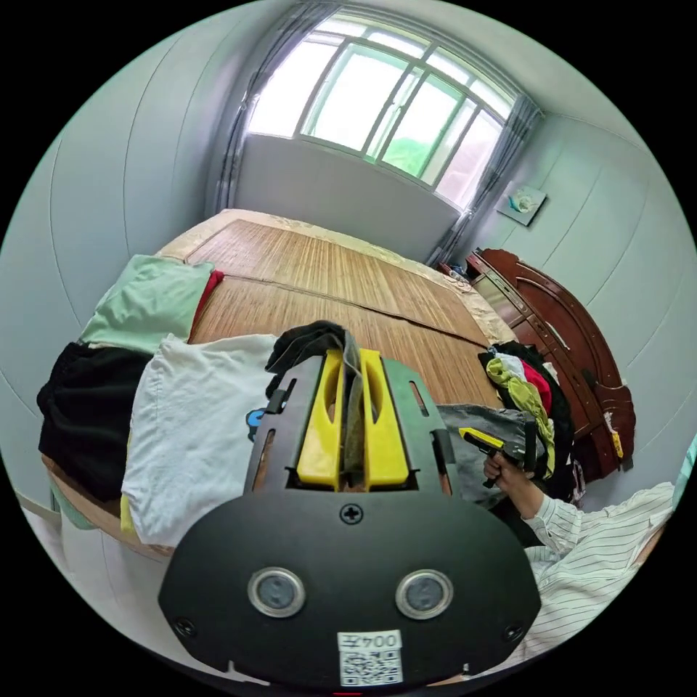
Give me the range from the camera to pixel x=369, y=205. (in m)
2.01

Report the depth value at pixel x=281, y=223. (in m)
1.26

distance from camera to pixel x=396, y=307 (m)?
1.03

Judging by depth only, is pixel x=433, y=366 nearer to the viewer than pixel x=229, y=187? Yes or no?
yes

Between pixel x=254, y=296 and pixel x=504, y=219, which is nearer the lens?
pixel x=254, y=296

